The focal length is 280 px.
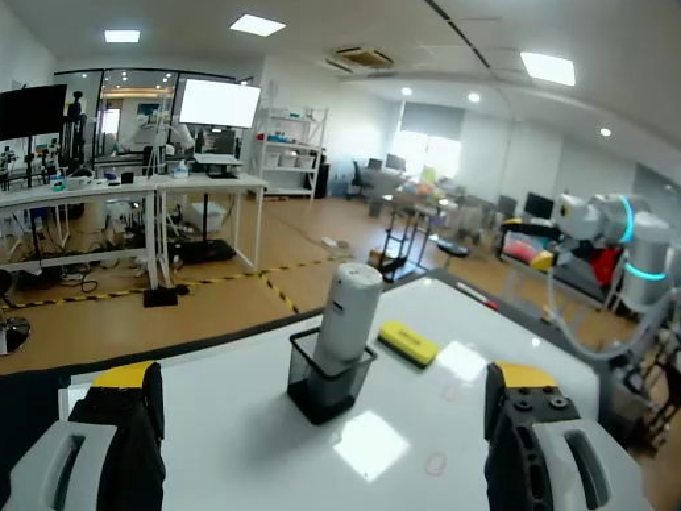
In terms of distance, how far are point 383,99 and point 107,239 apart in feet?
18.746

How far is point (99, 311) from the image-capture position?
4.072 feet

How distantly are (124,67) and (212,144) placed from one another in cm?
409.1

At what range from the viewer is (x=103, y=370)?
26.2cm

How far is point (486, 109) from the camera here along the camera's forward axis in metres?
4.056

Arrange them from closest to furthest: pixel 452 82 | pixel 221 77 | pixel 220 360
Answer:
pixel 220 360
pixel 452 82
pixel 221 77

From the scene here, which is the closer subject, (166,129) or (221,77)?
(166,129)

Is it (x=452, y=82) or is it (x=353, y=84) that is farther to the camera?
(x=353, y=84)

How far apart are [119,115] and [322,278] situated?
196.78 inches

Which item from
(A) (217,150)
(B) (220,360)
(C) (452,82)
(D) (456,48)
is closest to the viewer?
(B) (220,360)

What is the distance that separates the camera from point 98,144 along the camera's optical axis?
3.459m

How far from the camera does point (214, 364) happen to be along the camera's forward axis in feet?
1.149

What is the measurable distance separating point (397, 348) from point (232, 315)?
1.427 metres

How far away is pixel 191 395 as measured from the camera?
28.8 centimetres

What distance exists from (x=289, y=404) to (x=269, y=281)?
188.7 centimetres

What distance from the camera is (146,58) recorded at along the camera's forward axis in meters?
3.249

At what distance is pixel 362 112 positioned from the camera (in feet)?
17.291

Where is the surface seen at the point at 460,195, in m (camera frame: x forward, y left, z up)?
(4.329, -2.027, 0.993)

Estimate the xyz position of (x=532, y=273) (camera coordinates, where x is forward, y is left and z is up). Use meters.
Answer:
(1.278, -1.064, -0.106)

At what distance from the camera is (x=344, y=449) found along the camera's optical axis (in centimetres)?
27.3

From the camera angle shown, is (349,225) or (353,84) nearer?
(349,225)

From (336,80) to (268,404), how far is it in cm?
565.1

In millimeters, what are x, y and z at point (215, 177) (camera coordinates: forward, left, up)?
(1829, 906, 568)
